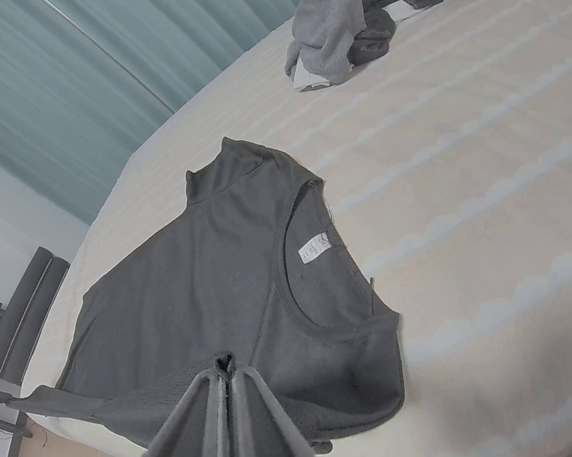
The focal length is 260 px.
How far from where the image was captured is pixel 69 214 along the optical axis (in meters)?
1.993

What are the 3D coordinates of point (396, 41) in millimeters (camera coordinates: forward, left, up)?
(392, -203, 313)

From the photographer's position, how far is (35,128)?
4.448 ft

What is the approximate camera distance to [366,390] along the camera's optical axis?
0.154m

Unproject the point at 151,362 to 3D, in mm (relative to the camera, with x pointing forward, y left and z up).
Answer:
(263, 154, -162)

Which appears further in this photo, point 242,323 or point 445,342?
point 242,323

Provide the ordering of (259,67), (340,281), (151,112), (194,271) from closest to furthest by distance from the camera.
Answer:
(340,281) < (194,271) < (259,67) < (151,112)

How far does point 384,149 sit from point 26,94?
2.286m

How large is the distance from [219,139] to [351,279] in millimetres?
482

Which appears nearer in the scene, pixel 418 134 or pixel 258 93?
pixel 418 134

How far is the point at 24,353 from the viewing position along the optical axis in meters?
1.218

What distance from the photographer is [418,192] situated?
9.01 inches

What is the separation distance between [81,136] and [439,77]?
217.5 centimetres

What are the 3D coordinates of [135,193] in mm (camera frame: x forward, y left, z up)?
(789, 505, 123)

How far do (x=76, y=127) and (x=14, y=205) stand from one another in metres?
0.975

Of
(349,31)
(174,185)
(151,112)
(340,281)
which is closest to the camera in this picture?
(340,281)

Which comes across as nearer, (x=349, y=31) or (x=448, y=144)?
(x=448, y=144)

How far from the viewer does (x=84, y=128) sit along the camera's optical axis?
1492mm

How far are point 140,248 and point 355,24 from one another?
57.5cm

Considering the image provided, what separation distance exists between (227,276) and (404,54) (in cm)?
41.4

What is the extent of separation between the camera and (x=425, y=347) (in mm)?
159

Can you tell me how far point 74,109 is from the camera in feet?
4.510

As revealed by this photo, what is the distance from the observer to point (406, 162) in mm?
254
